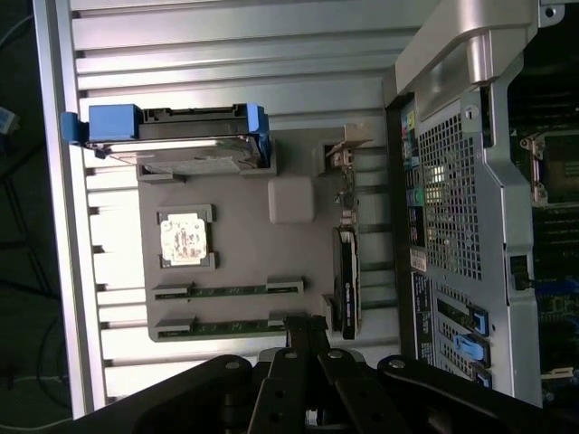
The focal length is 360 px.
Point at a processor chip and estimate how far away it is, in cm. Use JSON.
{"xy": [184, 231], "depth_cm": 34.4}
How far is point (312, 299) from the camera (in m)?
0.358
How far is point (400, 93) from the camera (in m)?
0.307
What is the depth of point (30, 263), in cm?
112.8
